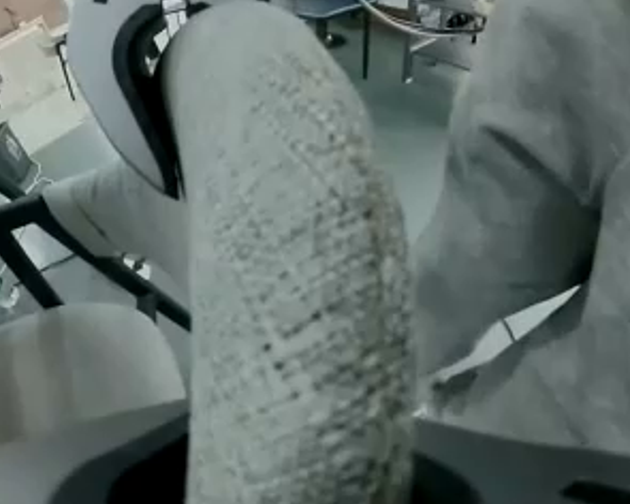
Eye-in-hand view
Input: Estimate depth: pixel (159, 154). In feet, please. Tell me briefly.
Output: Roughly 0.5 feet.
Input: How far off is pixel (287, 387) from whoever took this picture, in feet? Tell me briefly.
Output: Looks like 0.3 feet.
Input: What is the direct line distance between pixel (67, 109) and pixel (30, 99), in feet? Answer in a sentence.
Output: It's about 3.9 feet.
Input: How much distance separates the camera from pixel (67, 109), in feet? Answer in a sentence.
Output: I'd estimate 8.2 feet.
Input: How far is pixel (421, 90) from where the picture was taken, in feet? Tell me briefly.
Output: About 5.5 feet.
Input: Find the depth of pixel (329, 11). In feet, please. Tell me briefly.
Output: Roughly 4.1 feet.
